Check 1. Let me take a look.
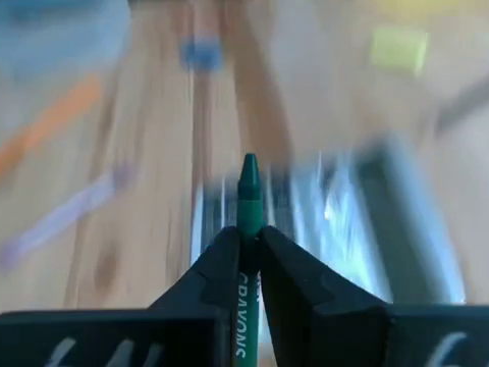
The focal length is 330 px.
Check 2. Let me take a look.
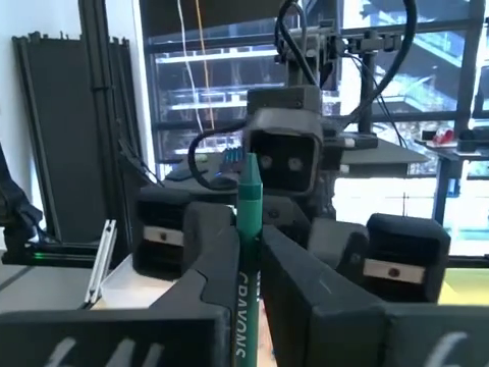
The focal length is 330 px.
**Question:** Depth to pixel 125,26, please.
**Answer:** 310.9 centimeters

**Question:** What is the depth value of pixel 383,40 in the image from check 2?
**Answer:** 119.3 centimeters

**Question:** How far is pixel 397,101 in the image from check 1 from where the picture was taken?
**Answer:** 29.8 centimeters

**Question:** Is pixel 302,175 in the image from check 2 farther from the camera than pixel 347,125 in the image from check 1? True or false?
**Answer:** false

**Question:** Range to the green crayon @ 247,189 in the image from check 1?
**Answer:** 9.8 centimeters

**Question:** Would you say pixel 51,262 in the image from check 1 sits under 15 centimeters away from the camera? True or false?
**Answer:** false

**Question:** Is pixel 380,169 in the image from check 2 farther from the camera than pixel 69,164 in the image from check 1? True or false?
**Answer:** true

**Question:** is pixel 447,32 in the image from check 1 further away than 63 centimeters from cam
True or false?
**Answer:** false

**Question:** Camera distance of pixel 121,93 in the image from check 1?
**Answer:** 36.2 centimeters

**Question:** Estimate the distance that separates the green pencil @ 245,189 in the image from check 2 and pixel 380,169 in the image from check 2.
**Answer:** 92.7 centimeters

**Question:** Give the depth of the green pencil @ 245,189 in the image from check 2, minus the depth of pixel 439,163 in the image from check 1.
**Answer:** -15.8 centimeters

